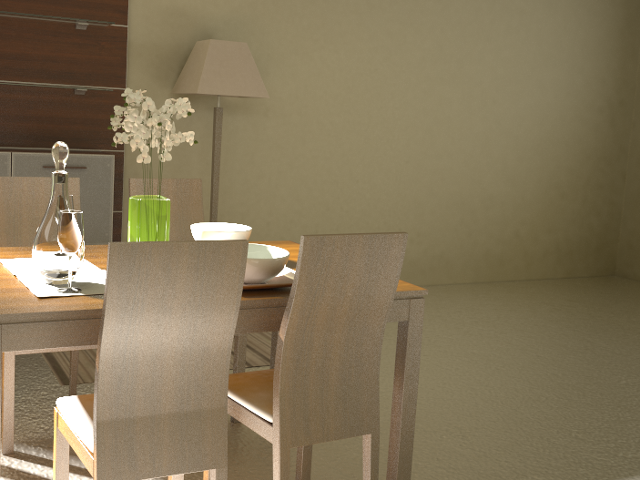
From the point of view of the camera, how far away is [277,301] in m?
2.42

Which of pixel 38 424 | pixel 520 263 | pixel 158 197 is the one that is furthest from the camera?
pixel 520 263

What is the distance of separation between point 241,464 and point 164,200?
1.12 m

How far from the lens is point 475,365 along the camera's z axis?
462 cm

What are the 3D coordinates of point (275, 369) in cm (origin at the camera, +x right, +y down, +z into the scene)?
(-13, 37, 232)

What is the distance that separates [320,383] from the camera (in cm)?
239

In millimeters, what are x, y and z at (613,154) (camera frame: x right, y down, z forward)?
(2673, -785, 7549)

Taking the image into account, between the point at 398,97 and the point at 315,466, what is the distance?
149 inches

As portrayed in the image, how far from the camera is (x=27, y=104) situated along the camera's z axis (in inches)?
194

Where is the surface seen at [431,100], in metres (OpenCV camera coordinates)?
(0.88, -1.11, 6.46)

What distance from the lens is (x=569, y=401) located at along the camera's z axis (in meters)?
4.13

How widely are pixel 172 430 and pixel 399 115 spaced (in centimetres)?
460

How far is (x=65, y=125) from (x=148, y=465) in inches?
137

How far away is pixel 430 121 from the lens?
6494mm

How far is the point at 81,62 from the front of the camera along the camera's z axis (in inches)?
198

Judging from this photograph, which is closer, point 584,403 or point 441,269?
point 584,403

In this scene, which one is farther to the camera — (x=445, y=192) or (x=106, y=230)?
(x=445, y=192)

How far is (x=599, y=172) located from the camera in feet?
24.6

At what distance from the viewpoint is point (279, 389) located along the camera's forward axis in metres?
2.31

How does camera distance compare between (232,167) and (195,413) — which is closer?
(195,413)

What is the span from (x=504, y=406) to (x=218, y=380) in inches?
87.0

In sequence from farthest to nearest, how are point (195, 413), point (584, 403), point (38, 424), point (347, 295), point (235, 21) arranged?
point (235, 21), point (584, 403), point (38, 424), point (347, 295), point (195, 413)

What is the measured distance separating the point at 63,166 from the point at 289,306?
2.62 ft
